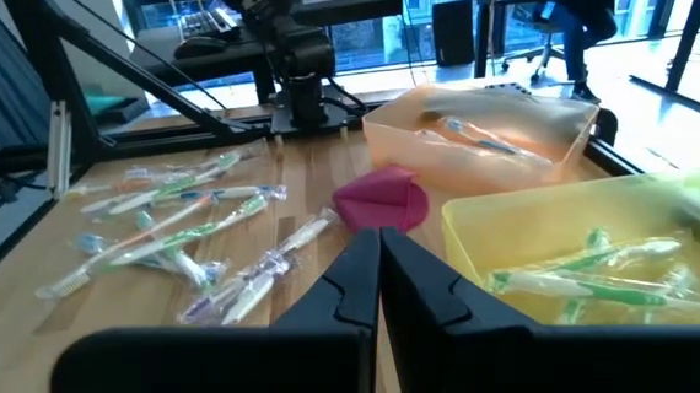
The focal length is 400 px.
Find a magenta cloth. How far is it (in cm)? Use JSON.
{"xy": [380, 202], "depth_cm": 45.5}
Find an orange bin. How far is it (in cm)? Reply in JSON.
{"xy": [543, 124], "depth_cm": 56.3}
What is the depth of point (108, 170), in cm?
61.5
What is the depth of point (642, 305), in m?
0.300
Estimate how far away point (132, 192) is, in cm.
53.8
